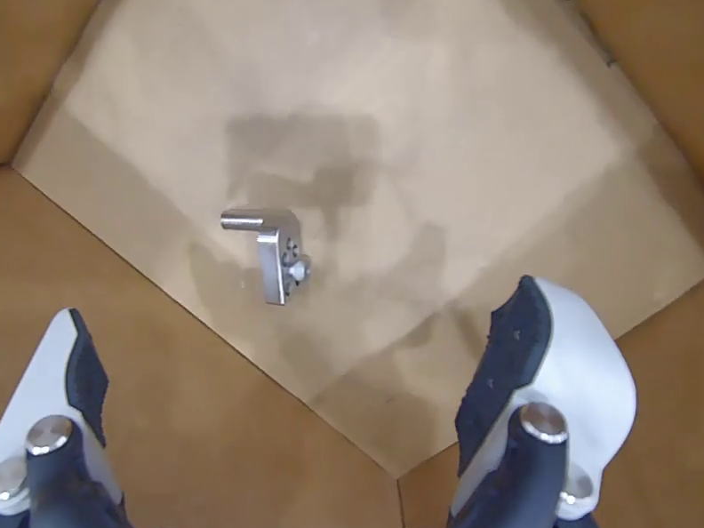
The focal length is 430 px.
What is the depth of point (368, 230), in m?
0.203
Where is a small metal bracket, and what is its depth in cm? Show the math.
Location: (286, 267)
Opposite edges: (251, 208), (297, 285)
Apparent span = √((297 − 251)² + (285 − 208)²) = 90 px
True span ≈ 4.1 cm
Depth = focal length × true span ÷ apparent span = 430 × 4.1 ÷ 90 = 19.6 cm
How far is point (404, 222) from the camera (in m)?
0.200
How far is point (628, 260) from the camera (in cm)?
19.7
